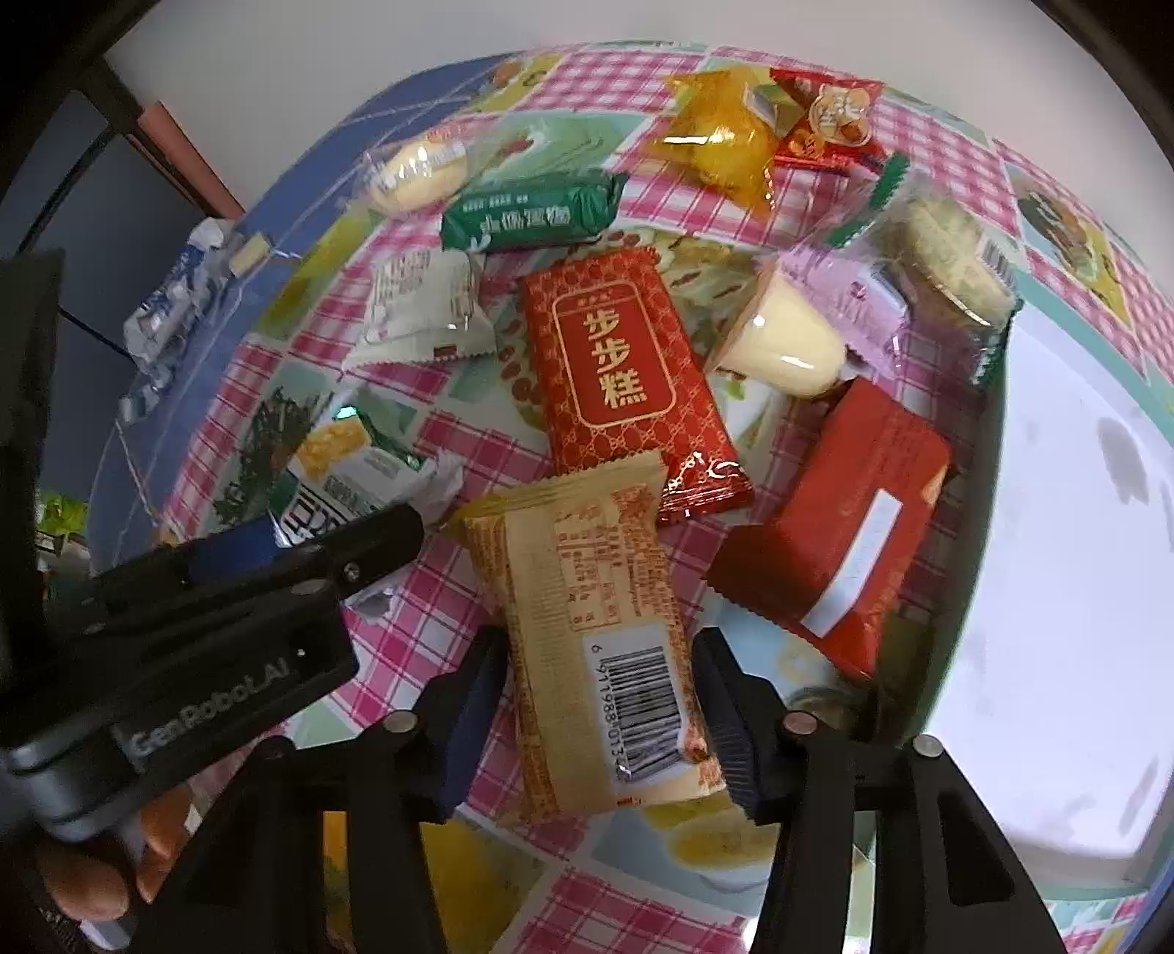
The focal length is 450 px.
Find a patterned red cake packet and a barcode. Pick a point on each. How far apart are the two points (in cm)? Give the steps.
Patterned red cake packet: at (621, 379), depth ≈ 14.4 cm
Barcode: at (642, 710), depth ≈ 9.8 cm
Gap in the image plane ≈ 9.0 cm
Depth gap = 14.4 - 9.8 = 4.6 cm
Total distance = √(gap in the image plane² + depth gap²) = √(9.0² + 4.6²) = 10.1 cm
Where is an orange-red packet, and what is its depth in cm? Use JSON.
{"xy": [825, 568], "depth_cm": 10.5}
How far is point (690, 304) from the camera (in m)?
0.16
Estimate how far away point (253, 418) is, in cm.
19.3
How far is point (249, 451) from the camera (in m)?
0.19
